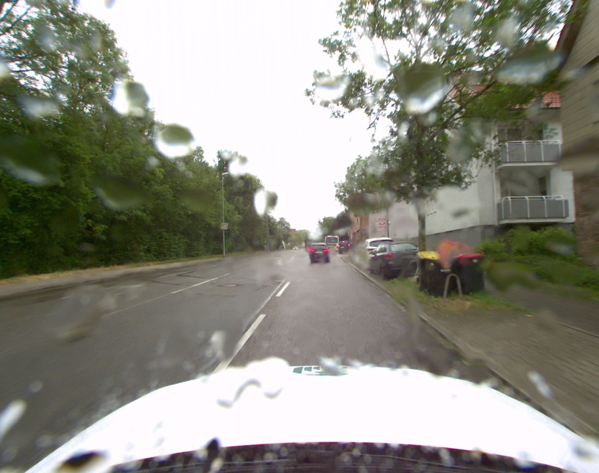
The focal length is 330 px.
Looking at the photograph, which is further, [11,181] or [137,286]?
[11,181]

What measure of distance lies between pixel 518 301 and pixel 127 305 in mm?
8913

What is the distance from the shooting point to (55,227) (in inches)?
760

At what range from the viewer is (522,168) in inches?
624

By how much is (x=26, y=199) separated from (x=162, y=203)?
12.4 meters

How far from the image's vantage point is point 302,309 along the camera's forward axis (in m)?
7.24

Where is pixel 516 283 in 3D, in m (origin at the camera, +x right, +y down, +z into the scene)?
(6.49, 1.39, 9.59)

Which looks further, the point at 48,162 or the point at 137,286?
the point at 48,162

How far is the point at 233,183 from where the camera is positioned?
5528cm

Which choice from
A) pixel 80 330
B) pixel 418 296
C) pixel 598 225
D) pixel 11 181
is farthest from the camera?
pixel 11 181

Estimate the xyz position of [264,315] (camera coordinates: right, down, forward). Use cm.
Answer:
(-70, 160, 684)

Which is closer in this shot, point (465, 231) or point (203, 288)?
point (203, 288)

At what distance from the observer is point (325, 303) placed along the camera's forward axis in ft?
26.1

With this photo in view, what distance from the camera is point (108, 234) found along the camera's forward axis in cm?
2716

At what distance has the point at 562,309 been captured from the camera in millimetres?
6087

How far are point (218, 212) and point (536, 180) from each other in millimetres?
32697

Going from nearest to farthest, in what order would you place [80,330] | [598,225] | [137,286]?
[80,330] < [598,225] < [137,286]

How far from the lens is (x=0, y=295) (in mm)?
11472

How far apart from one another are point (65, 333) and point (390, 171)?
27.6 ft

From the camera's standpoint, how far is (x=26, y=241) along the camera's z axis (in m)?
20.6

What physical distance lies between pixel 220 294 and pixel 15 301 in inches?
229

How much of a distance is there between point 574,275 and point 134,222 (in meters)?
28.7

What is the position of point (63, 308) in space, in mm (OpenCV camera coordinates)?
(-5423, 1656, 7974)
